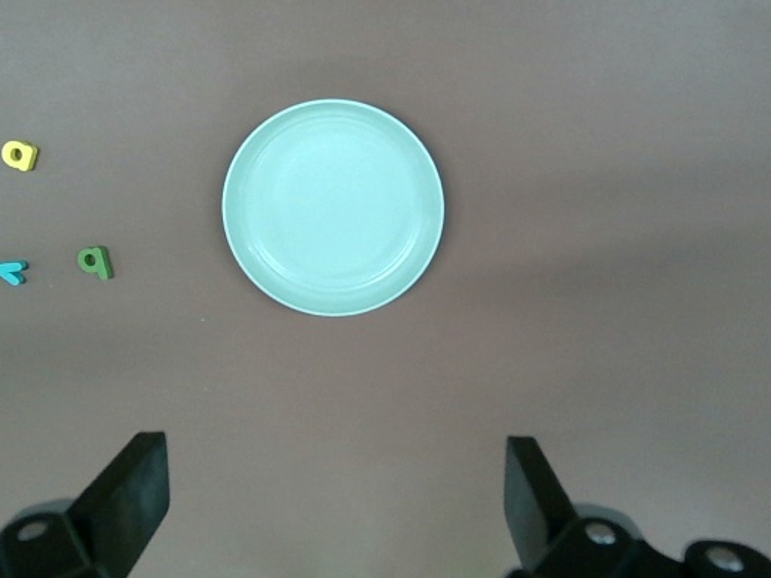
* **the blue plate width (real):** 198 millimetres
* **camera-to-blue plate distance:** 536 millimetres
